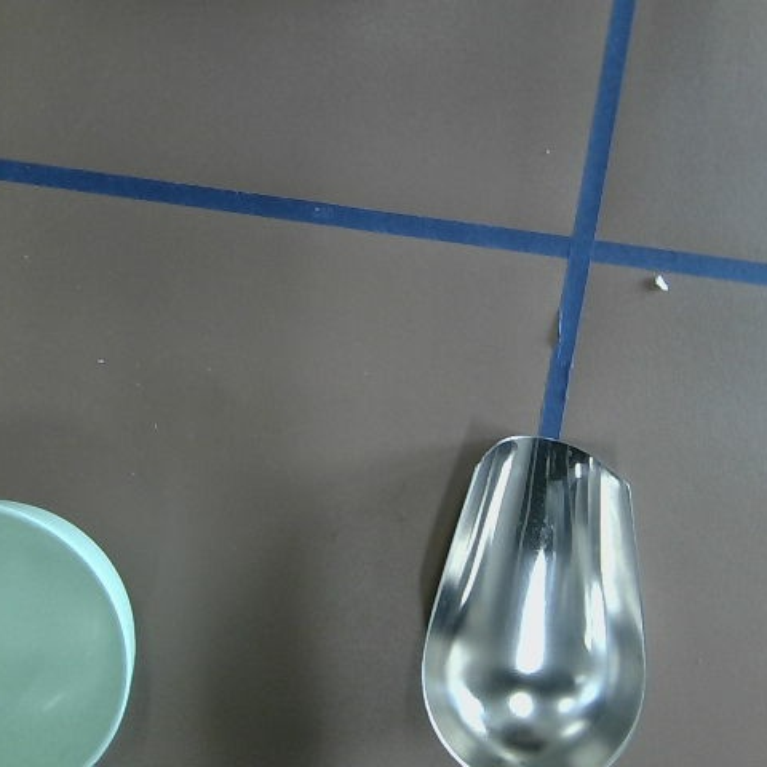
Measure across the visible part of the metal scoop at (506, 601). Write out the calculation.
Actual size ~ 9.4 cm
Edge pixels: (433, 601), (641, 601)
Apparent size = 641 - 433 = 208 px
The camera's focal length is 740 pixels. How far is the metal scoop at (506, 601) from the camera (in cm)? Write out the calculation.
Distance = focal length * actual size / apparent size = 740 * 9.4 / 208 = 33.4 cm
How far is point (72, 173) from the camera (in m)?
0.34
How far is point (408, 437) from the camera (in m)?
0.35
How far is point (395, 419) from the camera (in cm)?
34.8
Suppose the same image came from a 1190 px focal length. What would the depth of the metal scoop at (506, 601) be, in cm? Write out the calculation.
Distance = focal length * actual size / apparent size = 1190 * 9.4 / 208 = 53.8 cm
